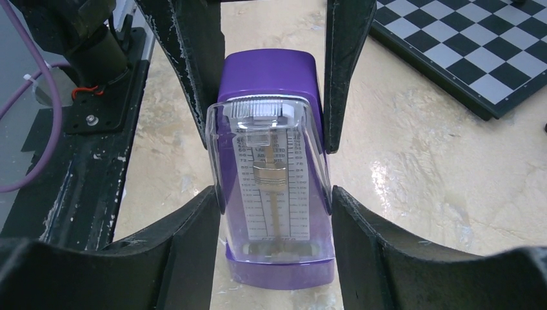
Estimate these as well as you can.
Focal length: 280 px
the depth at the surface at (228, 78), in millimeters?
110 millimeters.
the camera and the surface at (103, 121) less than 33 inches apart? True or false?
True.
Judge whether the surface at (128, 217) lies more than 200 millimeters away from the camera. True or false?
True.
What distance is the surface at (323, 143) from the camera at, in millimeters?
120 millimeters.
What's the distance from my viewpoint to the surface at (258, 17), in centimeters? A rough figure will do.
45 centimeters.
